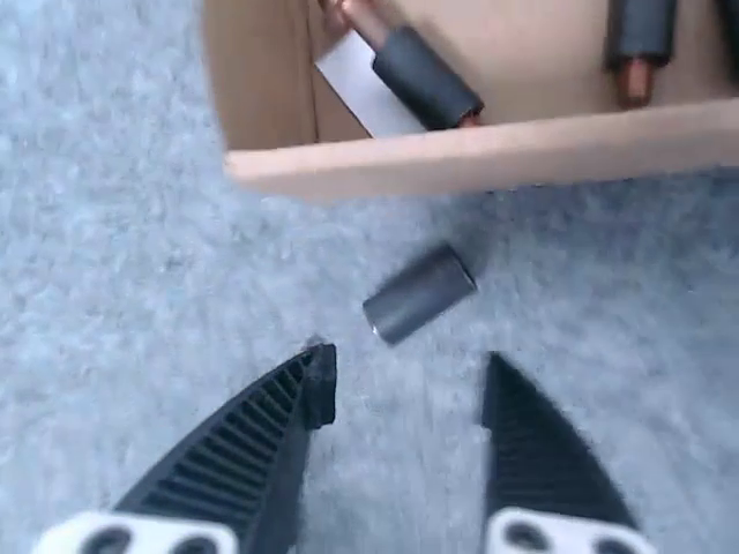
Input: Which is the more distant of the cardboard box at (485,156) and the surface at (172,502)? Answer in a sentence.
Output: Depth comparison of the cardboard box at (485,156) and the surface at (172,502): the farther is the cardboard box at (485,156).
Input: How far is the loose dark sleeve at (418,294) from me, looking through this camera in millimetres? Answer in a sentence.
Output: In this image, the depth of the loose dark sleeve at (418,294) is roughly 161 mm.
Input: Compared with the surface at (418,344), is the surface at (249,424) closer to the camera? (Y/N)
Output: Y
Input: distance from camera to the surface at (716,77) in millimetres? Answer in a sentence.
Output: Relative to the camera, the surface at (716,77) sits at a depth of 154 mm.
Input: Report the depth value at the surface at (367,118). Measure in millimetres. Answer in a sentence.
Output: The distance between the lens and the surface at (367,118) is 176 mm.
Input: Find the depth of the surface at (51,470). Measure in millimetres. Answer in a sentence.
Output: The distance between the lens and the surface at (51,470) is 213 mm.
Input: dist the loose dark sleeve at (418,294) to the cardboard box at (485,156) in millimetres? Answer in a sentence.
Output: Going straight from the loose dark sleeve at (418,294) to the cardboard box at (485,156) covers 61 mm.
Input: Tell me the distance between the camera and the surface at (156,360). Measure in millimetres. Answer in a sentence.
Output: The camera sees the surface at (156,360) at a depth of 200 mm.
